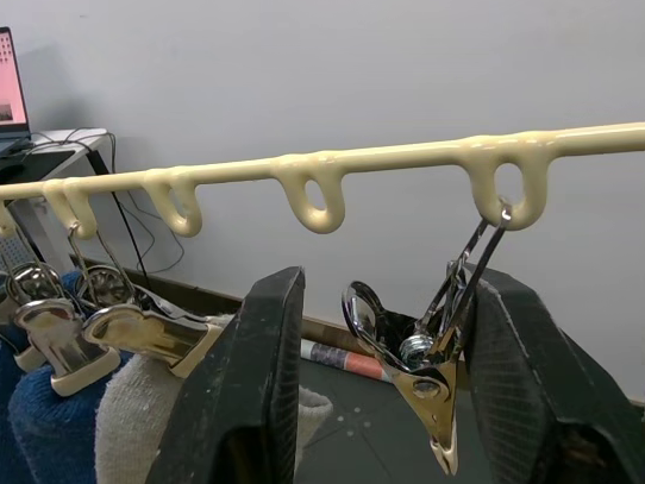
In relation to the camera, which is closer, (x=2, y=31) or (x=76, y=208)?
(x=76, y=208)

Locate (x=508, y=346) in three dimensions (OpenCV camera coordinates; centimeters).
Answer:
(2.9, 1.6, 7.2)

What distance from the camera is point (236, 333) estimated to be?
7.5 cm

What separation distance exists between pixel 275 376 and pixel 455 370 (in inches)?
1.35

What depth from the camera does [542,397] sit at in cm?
6.1

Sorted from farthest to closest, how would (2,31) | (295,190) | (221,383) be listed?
(2,31), (295,190), (221,383)

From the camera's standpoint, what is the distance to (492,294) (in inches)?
3.17

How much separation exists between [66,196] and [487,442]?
0.12m

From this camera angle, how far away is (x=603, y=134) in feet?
0.25

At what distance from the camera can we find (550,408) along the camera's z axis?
0.06 metres

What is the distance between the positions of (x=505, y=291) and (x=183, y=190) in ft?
0.25

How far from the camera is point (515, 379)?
0.07m

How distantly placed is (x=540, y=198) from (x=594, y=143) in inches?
0.51

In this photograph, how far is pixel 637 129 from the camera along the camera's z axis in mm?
74

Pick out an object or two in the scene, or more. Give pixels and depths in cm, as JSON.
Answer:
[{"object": "empty metal clip", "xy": [425, 356], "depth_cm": 8.7}]

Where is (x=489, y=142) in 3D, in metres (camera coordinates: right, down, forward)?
(0.030, -0.018, 0.081)

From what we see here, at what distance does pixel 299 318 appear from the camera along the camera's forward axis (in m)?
0.09

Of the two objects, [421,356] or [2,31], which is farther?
[2,31]
